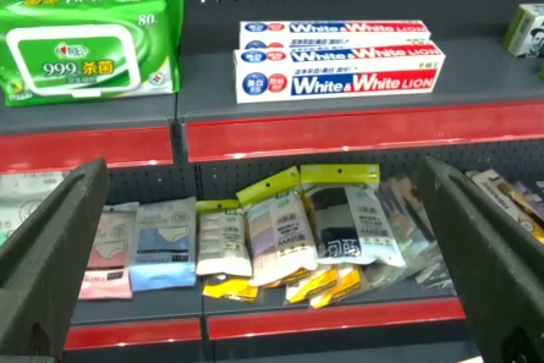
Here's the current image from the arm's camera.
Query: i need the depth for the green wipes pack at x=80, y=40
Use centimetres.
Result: 36.5 centimetres
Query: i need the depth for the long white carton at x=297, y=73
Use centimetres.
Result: 38.5 centimetres
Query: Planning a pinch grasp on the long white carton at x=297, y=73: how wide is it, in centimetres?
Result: 4.5 centimetres
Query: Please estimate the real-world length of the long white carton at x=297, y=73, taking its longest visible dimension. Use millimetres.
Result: 199 millimetres
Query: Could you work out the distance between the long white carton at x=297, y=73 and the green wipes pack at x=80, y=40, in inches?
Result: 8.0 inches
